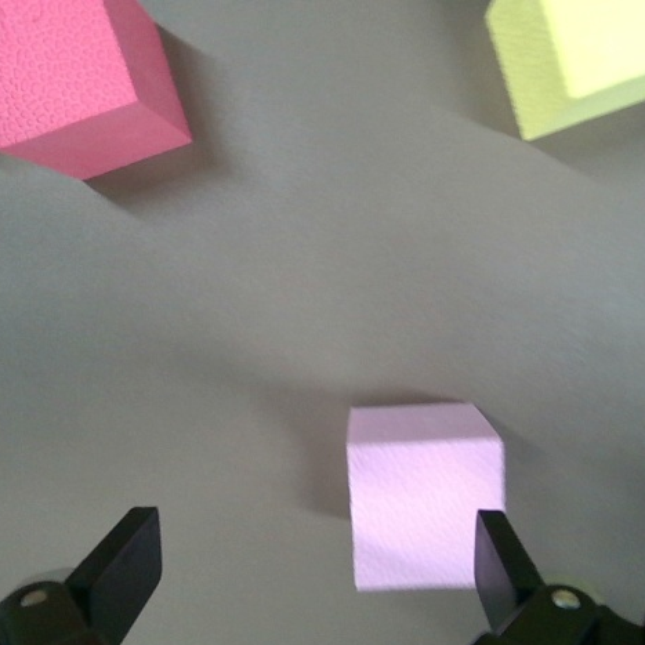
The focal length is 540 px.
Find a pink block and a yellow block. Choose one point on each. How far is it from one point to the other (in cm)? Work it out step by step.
Pink block: pixel (424, 463), depth ≈ 20.3 cm
Yellow block: pixel (582, 61), depth ≈ 19.2 cm
Difference across the image ≈ 15.8 cm
Depth difference = 20.3 - 19.2 = 1.1 cm
Distance = √(difference across the image² + depth difference²) = √(15.8² + 1.1²) = 15.8 cm
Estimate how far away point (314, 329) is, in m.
0.265
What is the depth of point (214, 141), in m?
0.259
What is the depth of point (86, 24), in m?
0.196
